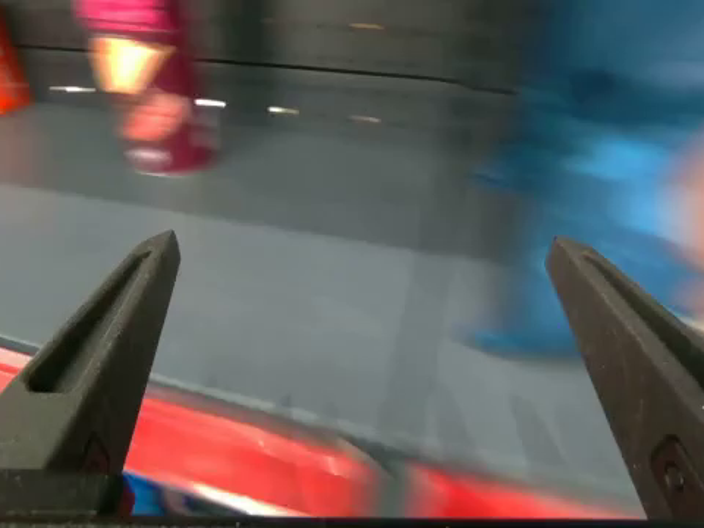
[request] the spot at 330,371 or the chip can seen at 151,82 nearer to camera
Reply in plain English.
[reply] Measured from the camera, the closer of the spot at 330,371 and the chip can seen at 151,82 is the spot at 330,371.
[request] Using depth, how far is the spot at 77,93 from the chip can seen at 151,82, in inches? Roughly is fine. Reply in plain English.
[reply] The estimated distance from the chip can seen at 151,82 to the spot at 77,93 is 8 inches.
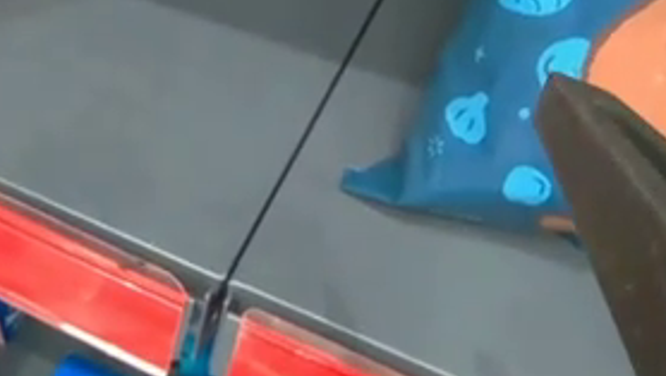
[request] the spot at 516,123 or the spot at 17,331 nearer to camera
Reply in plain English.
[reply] Measured from the camera, the closer of the spot at 516,123 and the spot at 17,331 is the spot at 516,123.
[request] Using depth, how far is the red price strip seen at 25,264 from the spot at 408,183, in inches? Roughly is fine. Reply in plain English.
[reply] The estimated distance from the spot at 408,183 to the red price strip seen at 25,264 is 6 inches.
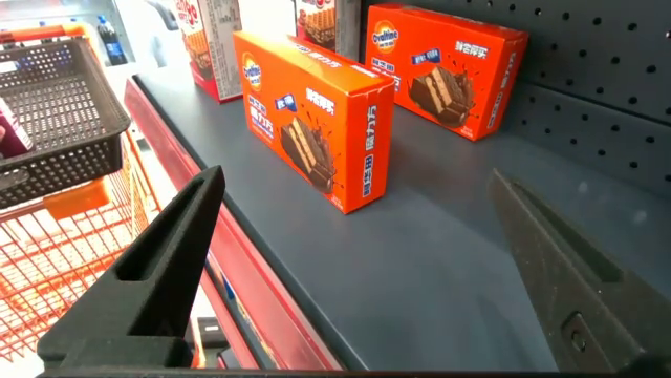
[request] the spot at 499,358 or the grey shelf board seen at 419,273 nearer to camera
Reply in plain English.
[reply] Measured from the camera, the closer of the spot at 499,358 and the grey shelf board seen at 419,273 is the spot at 499,358.
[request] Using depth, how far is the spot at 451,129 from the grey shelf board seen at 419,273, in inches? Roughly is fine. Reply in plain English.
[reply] The estimated distance from the grey shelf board seen at 419,273 to the spot at 451,129 is 8 inches.
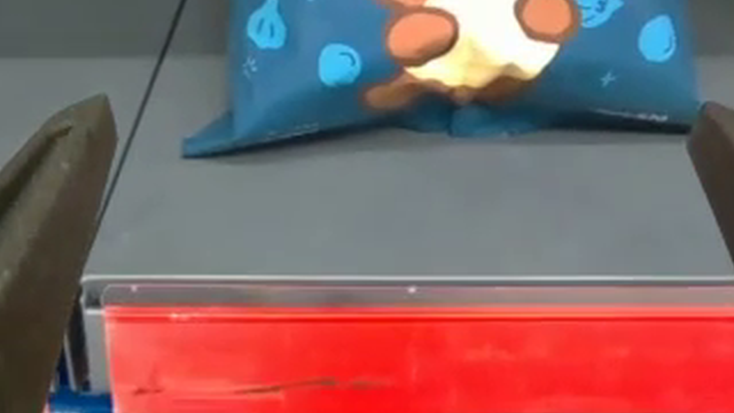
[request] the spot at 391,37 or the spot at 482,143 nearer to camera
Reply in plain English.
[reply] Measured from the camera, the closer of the spot at 391,37 and the spot at 482,143 is the spot at 391,37.
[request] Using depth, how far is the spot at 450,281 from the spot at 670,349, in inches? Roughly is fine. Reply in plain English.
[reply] The estimated distance from the spot at 670,349 to the spot at 450,281 is 3 inches.
